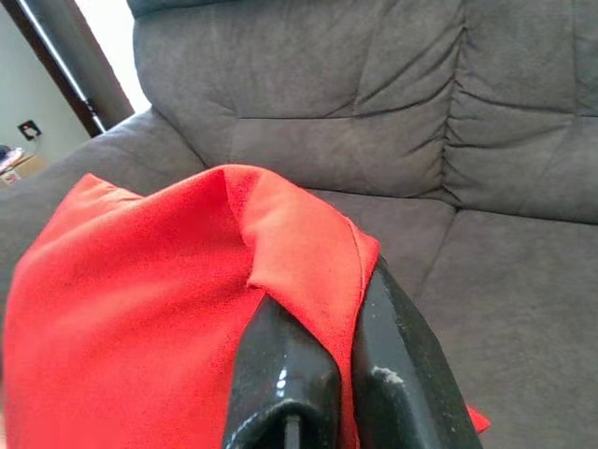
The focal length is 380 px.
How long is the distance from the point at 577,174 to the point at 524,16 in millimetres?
198

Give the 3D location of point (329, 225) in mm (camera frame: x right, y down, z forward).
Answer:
(7, 1, 78)

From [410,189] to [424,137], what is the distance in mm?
83

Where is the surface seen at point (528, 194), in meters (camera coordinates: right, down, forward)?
(0.305, -0.035, 0.492)

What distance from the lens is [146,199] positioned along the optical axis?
4.68 inches

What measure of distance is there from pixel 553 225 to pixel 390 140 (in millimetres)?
248

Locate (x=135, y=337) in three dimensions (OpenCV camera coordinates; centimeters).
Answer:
(-4.9, 3.5, 11.4)

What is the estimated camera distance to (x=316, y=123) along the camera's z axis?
627 millimetres

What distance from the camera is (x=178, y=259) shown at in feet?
0.38

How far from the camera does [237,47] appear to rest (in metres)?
0.65

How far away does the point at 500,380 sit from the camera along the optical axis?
33.8 cm

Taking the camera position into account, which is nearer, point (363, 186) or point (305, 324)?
point (305, 324)

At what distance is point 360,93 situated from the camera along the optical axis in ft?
1.88

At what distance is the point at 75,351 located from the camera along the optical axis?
4.93 inches

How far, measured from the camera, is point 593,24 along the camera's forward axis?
402 mm

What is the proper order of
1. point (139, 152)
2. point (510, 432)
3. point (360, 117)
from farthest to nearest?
point (139, 152), point (360, 117), point (510, 432)

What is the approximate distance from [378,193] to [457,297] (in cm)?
23.5

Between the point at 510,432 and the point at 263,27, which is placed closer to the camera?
the point at 510,432

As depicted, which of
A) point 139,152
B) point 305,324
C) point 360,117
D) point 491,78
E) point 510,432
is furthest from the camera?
point 139,152

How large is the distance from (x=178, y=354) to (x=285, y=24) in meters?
0.60

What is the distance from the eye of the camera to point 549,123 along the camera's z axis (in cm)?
45.9

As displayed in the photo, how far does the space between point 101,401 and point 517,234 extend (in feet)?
1.66

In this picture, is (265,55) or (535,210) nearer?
(535,210)
